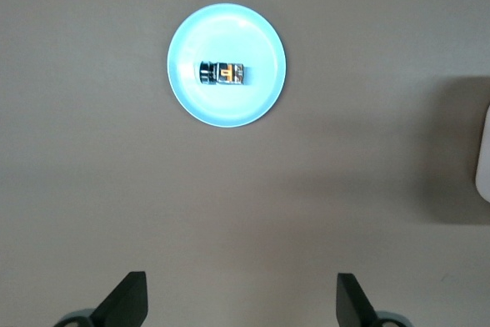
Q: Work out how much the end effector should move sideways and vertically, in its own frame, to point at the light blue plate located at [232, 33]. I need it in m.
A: 0.037 m left; 0.243 m up.
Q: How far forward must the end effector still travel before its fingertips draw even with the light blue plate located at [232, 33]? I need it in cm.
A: 36.3 cm.
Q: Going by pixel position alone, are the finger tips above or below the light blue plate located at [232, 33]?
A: Below.
